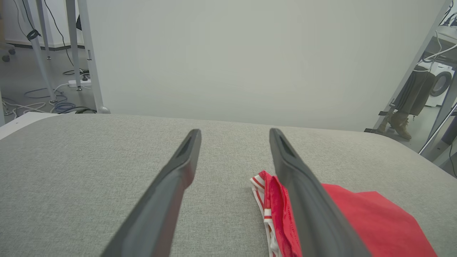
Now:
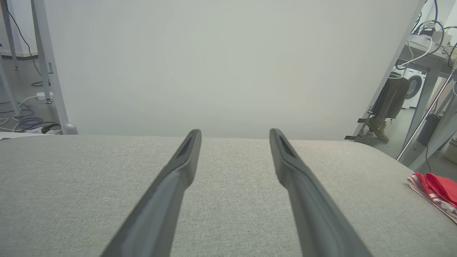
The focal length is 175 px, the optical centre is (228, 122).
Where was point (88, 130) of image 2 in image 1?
[120, 113]
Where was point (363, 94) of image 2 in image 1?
[386, 86]
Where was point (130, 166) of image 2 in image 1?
[166, 140]
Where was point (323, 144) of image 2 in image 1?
[342, 133]
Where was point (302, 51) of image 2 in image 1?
[325, 41]
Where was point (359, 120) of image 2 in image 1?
[380, 113]
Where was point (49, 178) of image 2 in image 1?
[100, 146]
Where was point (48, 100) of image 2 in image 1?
[78, 87]
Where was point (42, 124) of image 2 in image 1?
[75, 108]
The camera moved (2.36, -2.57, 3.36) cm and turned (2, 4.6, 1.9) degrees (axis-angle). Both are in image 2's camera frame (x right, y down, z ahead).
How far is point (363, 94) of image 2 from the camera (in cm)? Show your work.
Same point in image 1: (386, 86)
Lens distortion: too large to triangulate
Estimated depth: about 72.1 cm
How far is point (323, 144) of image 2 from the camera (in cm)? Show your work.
Same point in image 1: (342, 133)
Lens distortion: small
Without the rotation = (342, 133) rotated by (-2, -4.6, -1.9) degrees = (324, 135)
Parallax in y = 135 - 144 = -9 px, too small to triangulate
Estimated depth: about 54.8 cm
